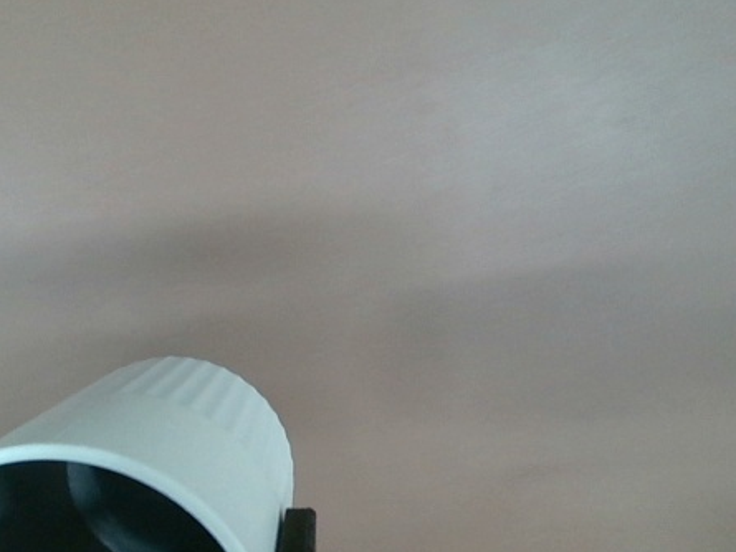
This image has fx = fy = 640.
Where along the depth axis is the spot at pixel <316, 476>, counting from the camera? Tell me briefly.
Seen from the camera, the spot at pixel <316, 476> lies at a depth of 13.6 inches.
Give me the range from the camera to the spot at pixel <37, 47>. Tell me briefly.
The distance between the lens and the spot at pixel <37, 47> is 12.4 inches.
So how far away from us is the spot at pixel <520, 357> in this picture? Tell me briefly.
The estimated depth of the spot at pixel <520, 357> from the camera is 13.3 inches.
